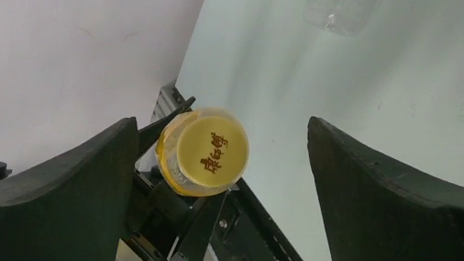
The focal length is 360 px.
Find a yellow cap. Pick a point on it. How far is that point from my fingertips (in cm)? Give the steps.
Where the fingertips would meet: at (222, 124), depth ≈ 14.9 cm
Yellow cap: at (212, 149), depth ≈ 15.0 cm
Forward = object depth - fingertip depth = 15.0 - 14.9 = 0.1 cm
Right of the fingertips ≈ -0.4 cm
Down from the fingertips ≈ 1.1 cm
Distance = √(forward² + right² + down²) = √(0.1² + (-0.4)² + 1.1²) = 1.2 cm
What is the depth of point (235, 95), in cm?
65.4
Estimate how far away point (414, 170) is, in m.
0.090
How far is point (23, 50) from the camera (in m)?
0.710
